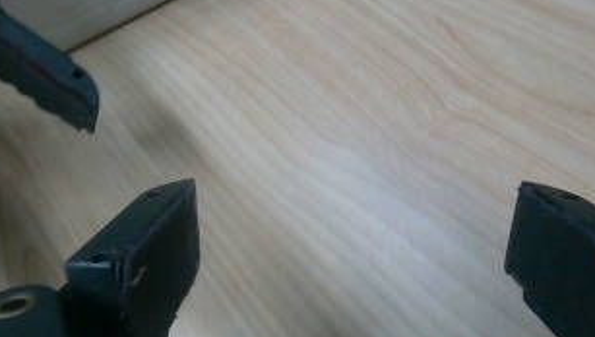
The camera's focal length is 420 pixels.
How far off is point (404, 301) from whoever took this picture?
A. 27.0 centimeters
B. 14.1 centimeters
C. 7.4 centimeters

B.

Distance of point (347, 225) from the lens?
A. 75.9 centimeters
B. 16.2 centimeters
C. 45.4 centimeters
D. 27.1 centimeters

B.

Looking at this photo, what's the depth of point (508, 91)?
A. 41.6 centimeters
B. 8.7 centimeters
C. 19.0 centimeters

C.

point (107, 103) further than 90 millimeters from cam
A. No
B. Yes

B.

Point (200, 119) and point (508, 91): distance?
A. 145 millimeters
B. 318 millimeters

A.

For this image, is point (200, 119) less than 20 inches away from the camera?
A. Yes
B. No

A.

